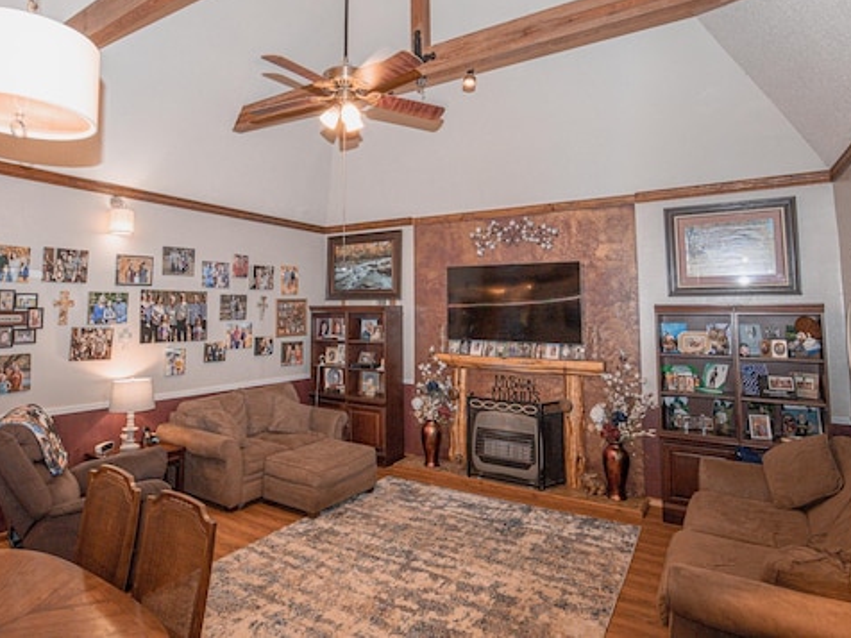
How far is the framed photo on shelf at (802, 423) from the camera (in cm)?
445.7
